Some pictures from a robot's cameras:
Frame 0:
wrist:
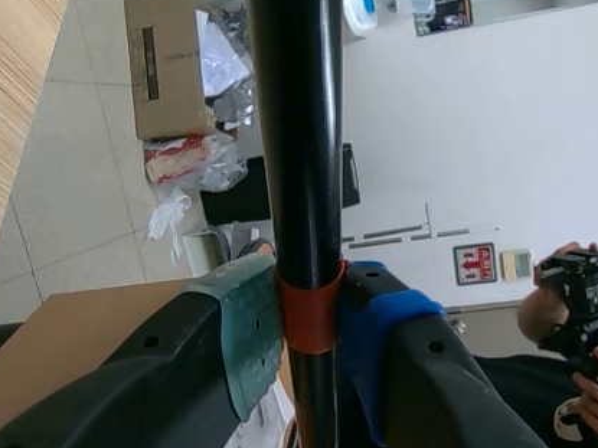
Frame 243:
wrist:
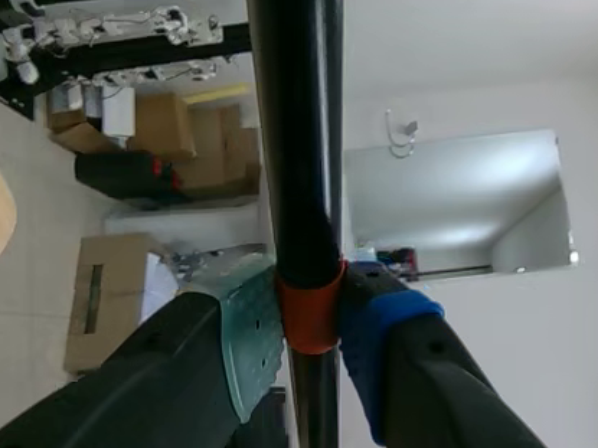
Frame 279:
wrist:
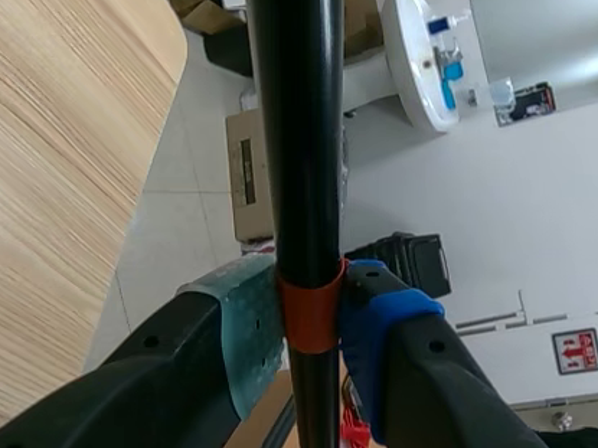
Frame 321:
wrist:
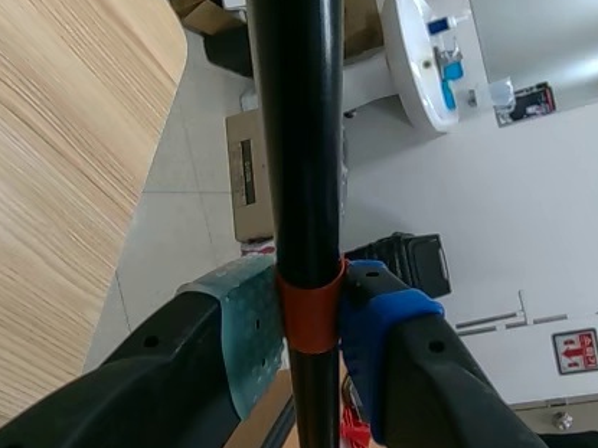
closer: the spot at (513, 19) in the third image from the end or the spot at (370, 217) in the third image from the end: The spot at (513, 19) in the third image from the end.
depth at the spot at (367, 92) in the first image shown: 2.19 m.
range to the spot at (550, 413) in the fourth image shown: 2.08 m.
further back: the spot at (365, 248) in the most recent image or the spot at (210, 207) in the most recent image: The spot at (365, 248) in the most recent image.
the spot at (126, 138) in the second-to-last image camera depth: 0.45 m.
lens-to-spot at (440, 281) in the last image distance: 2.06 m.
